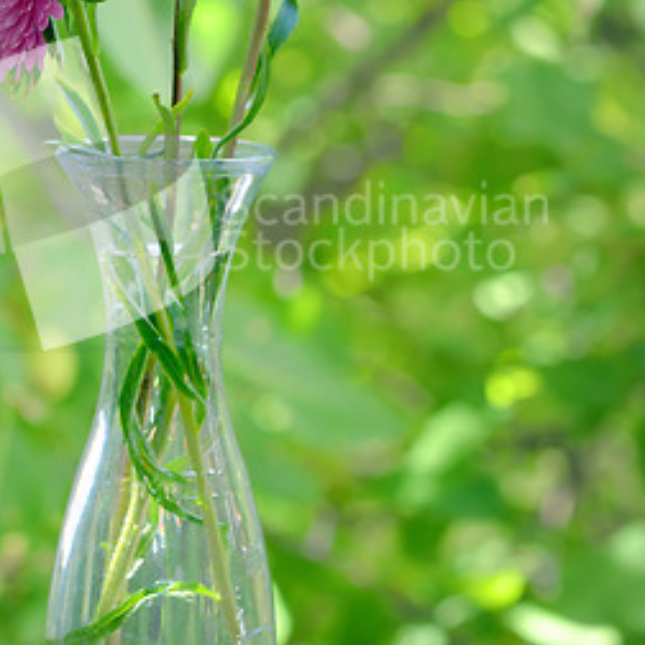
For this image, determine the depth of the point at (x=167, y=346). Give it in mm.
Approximately 697 millimetres
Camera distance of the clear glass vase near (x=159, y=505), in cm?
Approximately 71.1 centimetres
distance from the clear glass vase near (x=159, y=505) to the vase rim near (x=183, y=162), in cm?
Approximately 10.7 centimetres
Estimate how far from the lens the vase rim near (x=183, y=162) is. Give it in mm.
Approximately 692 millimetres
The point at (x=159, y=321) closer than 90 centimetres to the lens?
Yep
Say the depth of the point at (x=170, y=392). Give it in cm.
Approximately 71.4 centimetres
